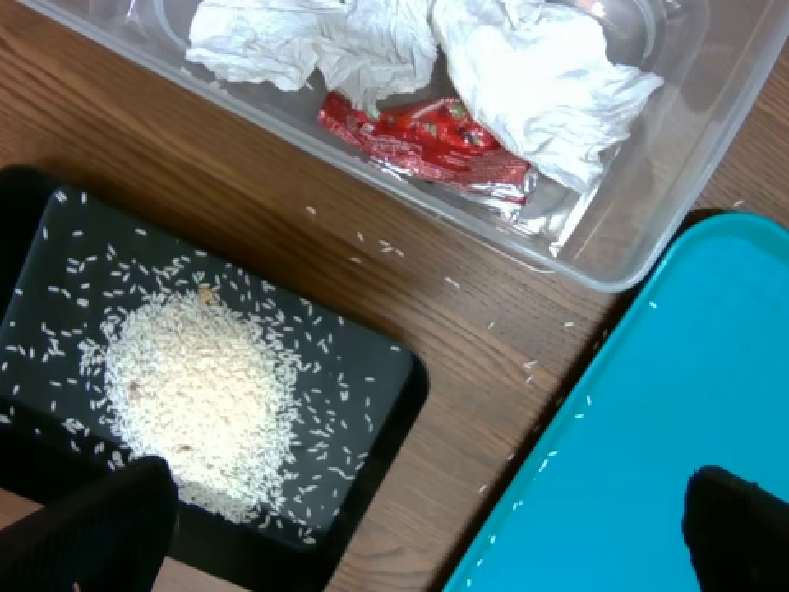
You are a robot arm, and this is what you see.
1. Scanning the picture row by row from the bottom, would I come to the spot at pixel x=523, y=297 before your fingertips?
No
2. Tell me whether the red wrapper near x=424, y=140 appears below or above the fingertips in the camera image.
Above
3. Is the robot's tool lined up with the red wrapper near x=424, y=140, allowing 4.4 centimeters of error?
Yes
